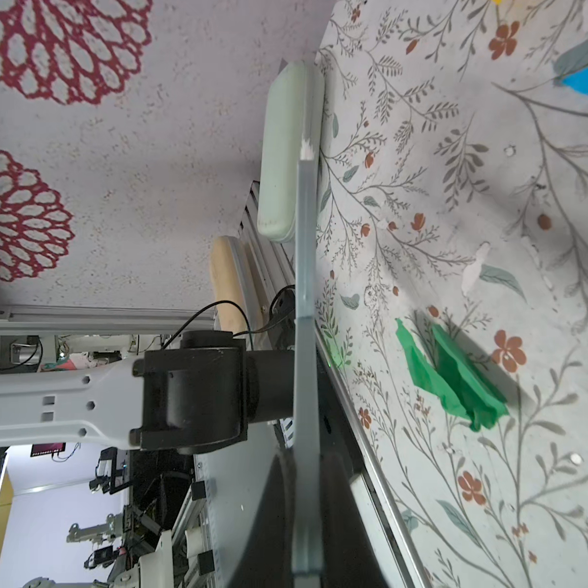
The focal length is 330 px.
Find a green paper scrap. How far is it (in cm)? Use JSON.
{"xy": [470, 397], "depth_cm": 17.8}
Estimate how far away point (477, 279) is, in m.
0.19
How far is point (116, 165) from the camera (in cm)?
44.5
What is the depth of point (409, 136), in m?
0.25
